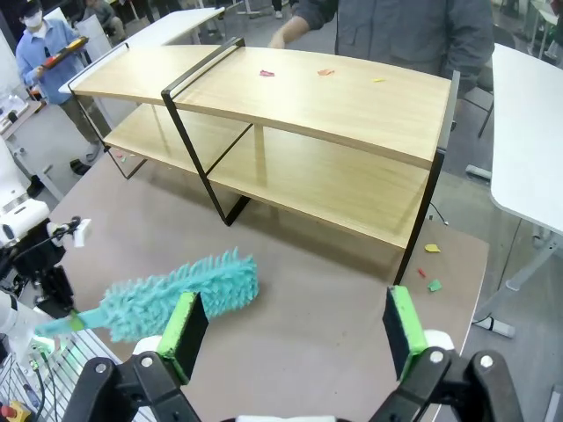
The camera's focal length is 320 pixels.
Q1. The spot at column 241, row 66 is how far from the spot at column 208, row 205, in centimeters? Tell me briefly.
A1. About 38.0 cm apart.

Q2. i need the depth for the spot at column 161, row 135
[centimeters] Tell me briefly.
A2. Roughly 72.5 cm from the viewpoint.

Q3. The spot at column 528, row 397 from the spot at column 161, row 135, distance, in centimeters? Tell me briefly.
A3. 172.5 cm

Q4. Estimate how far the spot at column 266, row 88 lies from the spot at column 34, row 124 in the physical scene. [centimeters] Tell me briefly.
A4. roughly 482.0 cm

